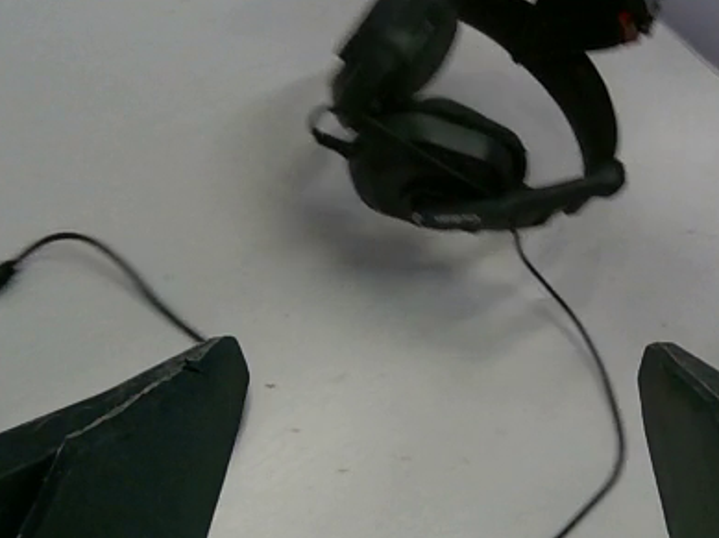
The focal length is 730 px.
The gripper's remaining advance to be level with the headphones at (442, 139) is 197 millimeters.
